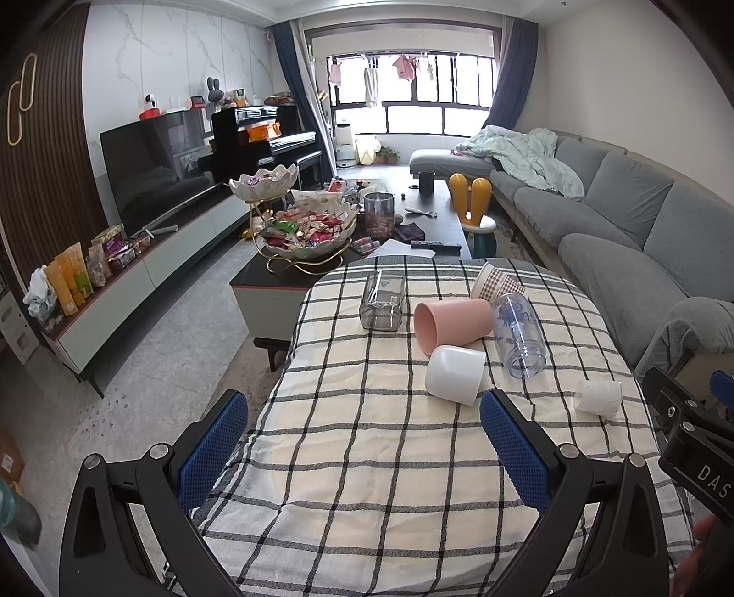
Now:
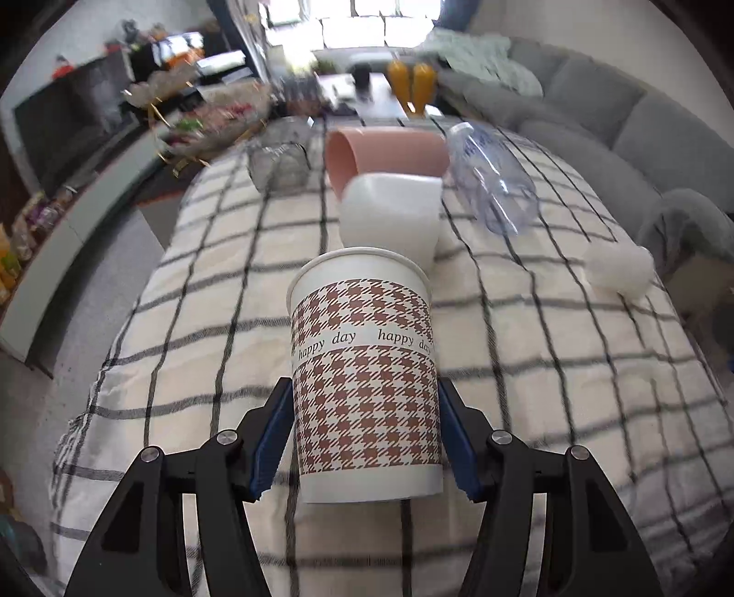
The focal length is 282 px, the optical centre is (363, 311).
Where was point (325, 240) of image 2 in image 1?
[412, 377]
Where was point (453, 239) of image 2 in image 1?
[489, 382]
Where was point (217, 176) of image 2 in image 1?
[325, 300]
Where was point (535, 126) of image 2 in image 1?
[573, 240]
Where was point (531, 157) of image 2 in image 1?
[558, 299]
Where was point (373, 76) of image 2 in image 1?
[436, 183]
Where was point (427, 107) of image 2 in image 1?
[482, 218]
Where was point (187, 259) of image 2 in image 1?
[315, 372]
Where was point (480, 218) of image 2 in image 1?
[507, 367]
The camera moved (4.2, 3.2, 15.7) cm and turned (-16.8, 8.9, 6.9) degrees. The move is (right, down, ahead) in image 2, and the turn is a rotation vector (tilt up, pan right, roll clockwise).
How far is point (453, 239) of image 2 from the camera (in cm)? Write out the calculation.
In image 1: (489, 382)
Lens distortion: too large to triangulate
Estimated depth ~ 22.7 cm
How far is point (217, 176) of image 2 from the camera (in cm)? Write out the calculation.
In image 1: (325, 300)
Lens distortion: too large to triangulate
Estimated depth ~ 31.4 cm
